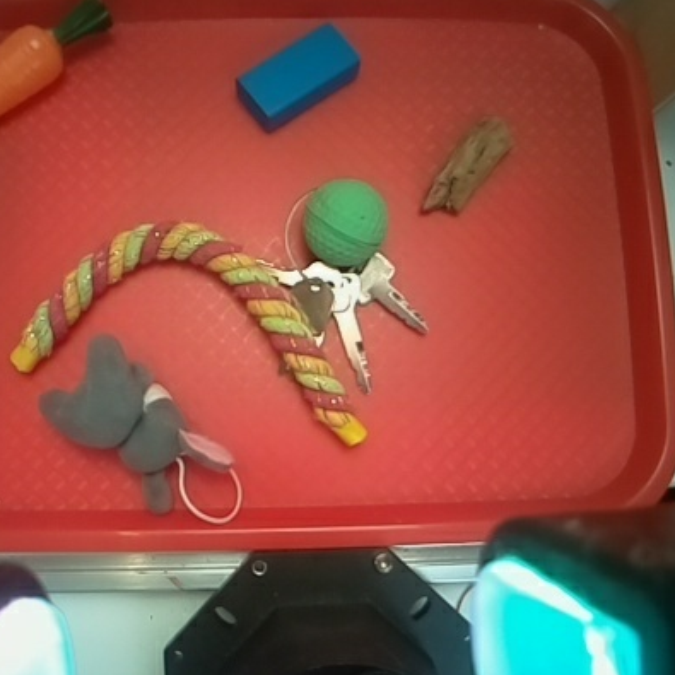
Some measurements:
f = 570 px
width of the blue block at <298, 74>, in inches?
1.3 in
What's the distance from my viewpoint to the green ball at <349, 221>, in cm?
26.0 cm
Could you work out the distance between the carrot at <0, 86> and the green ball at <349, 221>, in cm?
19.2 cm
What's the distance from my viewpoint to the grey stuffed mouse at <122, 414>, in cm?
24.7 cm
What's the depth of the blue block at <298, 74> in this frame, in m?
0.281 m
